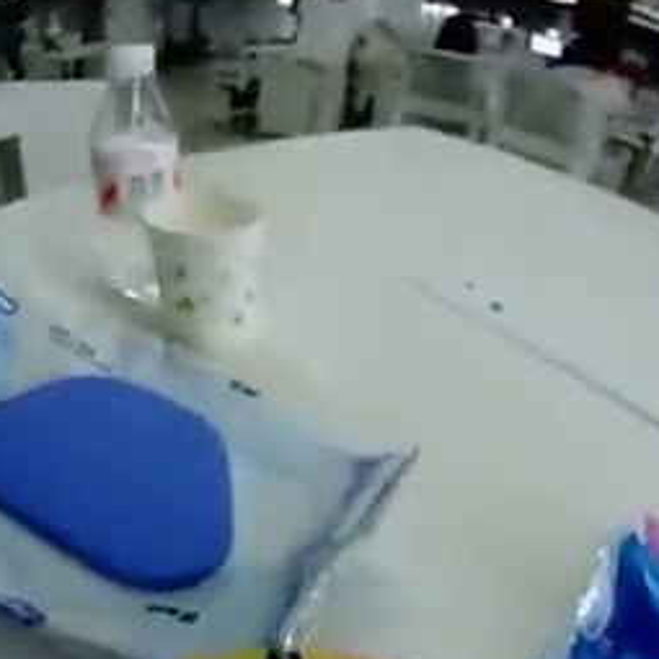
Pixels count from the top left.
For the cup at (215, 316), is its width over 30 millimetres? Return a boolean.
true
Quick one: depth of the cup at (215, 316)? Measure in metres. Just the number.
0.308
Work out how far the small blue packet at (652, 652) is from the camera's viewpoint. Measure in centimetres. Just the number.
15.9
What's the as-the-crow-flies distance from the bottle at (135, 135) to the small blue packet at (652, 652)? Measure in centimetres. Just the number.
38.5
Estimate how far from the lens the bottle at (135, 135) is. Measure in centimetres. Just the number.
30.7
